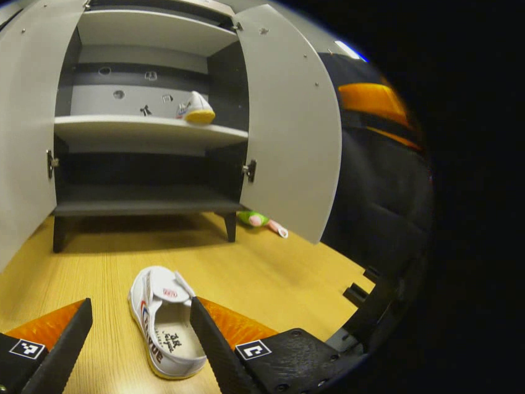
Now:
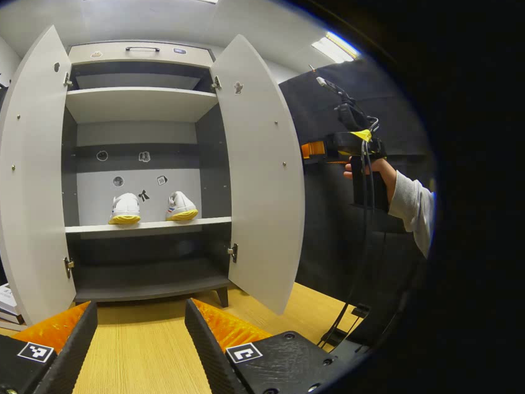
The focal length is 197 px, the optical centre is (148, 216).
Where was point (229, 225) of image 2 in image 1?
[243, 144]
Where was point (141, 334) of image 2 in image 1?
[138, 261]
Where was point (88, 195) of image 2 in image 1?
[83, 106]
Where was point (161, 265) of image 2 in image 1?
[157, 188]
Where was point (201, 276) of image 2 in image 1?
[207, 198]
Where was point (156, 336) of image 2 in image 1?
[158, 263]
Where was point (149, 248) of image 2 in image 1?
[145, 168]
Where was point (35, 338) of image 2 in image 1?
on the gripper
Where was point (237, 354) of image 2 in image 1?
on the gripper
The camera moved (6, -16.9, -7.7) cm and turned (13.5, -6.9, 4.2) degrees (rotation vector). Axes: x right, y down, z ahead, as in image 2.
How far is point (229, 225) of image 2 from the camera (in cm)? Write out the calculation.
In image 1: (243, 144)
Lens distortion: too large to triangulate
Estimated depth: about 54.9 cm
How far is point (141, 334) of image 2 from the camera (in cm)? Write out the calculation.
In image 1: (138, 261)
Lens distortion: too large to triangulate
Estimated depth: about 47.0 cm
